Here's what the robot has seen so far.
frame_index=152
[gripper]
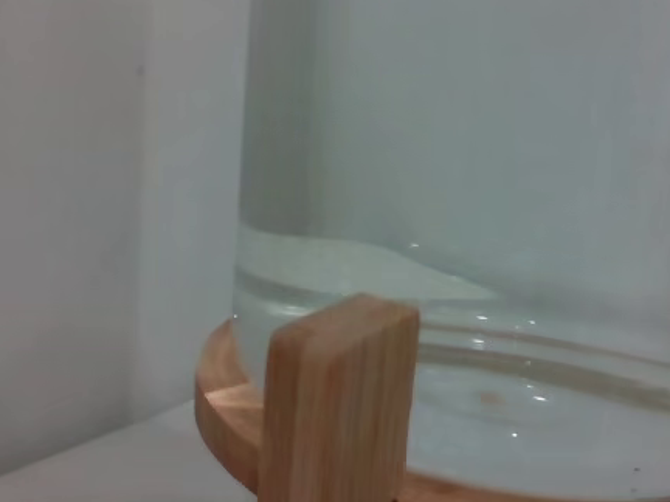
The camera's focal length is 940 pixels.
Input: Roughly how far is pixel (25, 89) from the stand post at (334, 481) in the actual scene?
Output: 25.2 centimeters
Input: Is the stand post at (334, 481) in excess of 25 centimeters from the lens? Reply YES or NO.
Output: NO
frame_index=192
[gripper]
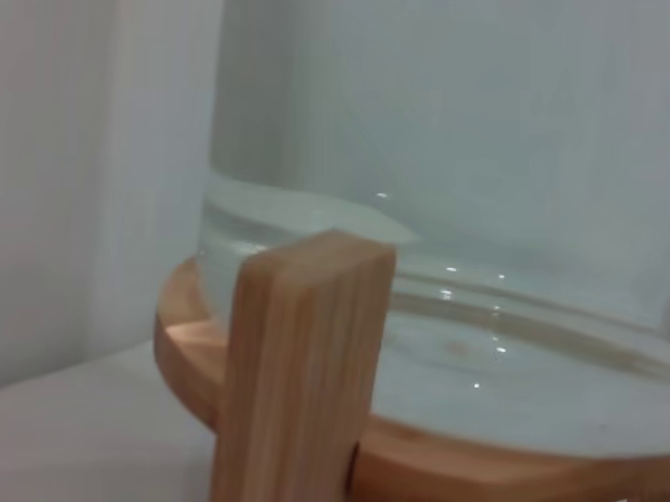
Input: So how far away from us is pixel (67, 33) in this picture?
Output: 38.0 centimeters
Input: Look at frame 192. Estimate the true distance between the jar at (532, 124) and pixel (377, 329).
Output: 6.3 centimeters
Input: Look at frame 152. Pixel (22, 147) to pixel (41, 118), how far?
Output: 1.4 centimeters
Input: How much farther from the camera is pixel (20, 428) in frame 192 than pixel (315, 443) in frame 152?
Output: 19.9 centimeters
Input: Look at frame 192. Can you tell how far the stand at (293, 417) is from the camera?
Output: 16.2 centimeters
